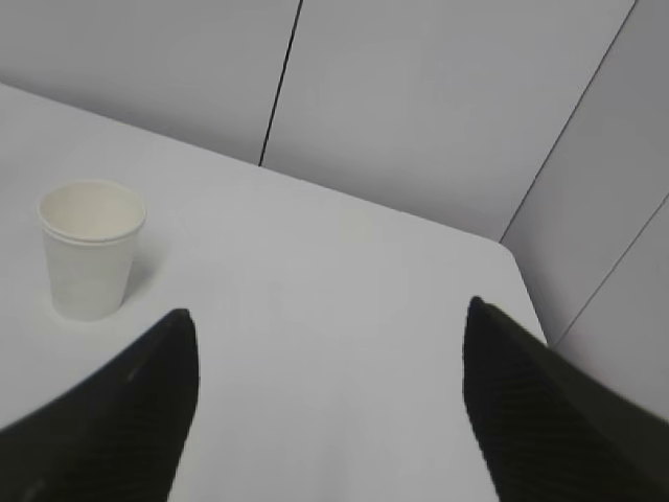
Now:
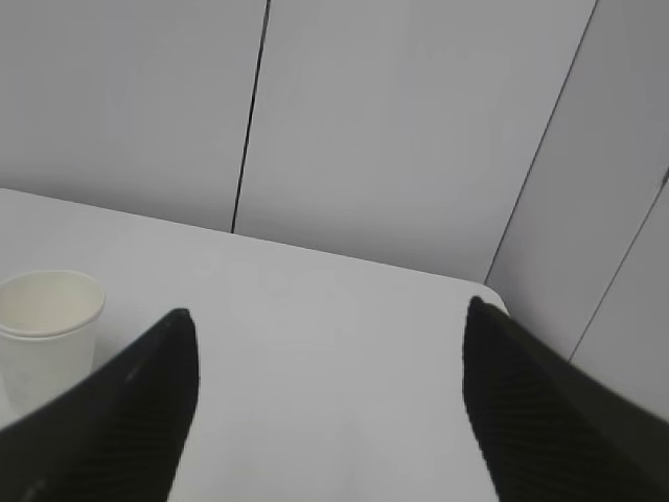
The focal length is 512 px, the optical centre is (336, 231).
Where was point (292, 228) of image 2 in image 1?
[318, 168]
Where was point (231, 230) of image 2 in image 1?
[259, 163]
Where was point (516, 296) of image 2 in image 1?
[530, 258]
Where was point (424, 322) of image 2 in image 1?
[437, 272]
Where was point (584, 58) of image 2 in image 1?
[636, 24]
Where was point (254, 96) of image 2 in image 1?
[295, 31]
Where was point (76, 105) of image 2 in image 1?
[119, 22]
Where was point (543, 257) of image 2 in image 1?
[562, 223]
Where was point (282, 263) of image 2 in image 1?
[306, 201]
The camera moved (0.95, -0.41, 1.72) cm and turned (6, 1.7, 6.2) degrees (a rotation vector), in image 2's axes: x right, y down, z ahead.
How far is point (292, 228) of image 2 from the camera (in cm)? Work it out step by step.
Same point in image 1: (318, 168)
Lens distortion: small
Without the rotation = (318, 168) rotated by (-6, -1.7, -6.2) degrees = (299, 225)
Parallax in x = 299 - 292 = 7 px, too small to triangulate
Depth ≈ 73.0 cm
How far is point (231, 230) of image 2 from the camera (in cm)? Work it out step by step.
Same point in image 1: (259, 163)
Lens distortion: small
Without the rotation = (259, 163) rotated by (-6, -1.7, -6.2) degrees = (240, 226)
Parallax in x = 240 - 231 = 9 px, too small to triangulate
Depth ≈ 72.3 cm
